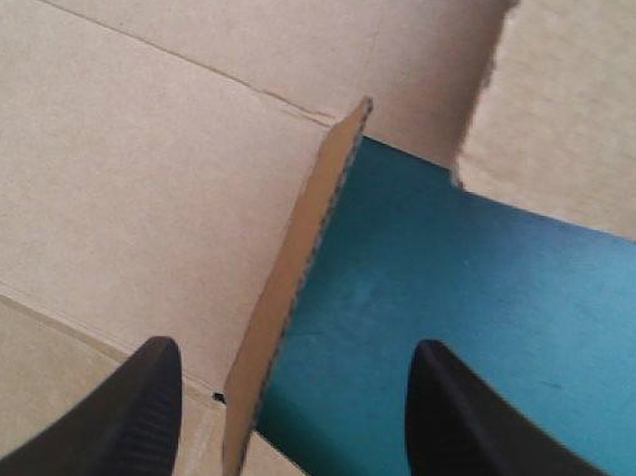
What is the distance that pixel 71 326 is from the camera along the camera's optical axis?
22.8 cm

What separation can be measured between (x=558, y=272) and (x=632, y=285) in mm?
22

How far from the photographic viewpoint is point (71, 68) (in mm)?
210

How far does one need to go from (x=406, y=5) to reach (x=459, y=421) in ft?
0.462

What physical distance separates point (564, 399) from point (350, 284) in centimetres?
7.7

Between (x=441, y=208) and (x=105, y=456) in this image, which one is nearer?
(x=105, y=456)

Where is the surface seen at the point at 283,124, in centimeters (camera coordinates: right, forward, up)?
(-1.1, 20.5, 3.8)

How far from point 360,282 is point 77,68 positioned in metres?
0.121

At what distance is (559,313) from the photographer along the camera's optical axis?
204 millimetres

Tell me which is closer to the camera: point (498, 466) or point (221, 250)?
point (498, 466)

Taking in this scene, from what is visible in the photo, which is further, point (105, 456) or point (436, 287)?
point (436, 287)

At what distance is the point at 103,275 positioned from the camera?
0.222 m

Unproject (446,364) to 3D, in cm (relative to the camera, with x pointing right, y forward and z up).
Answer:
(2.2, 10.9, -2.2)

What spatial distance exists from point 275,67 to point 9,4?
0.095 m

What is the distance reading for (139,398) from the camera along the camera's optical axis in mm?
93

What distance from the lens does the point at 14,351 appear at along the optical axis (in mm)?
232

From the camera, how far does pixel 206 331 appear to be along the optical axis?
0.726 feet

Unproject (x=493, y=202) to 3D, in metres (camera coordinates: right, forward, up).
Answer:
(0.055, 0.200, 0.011)

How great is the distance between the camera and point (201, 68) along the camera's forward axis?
0.205m

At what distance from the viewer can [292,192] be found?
0.208 metres

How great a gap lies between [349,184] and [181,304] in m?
0.073
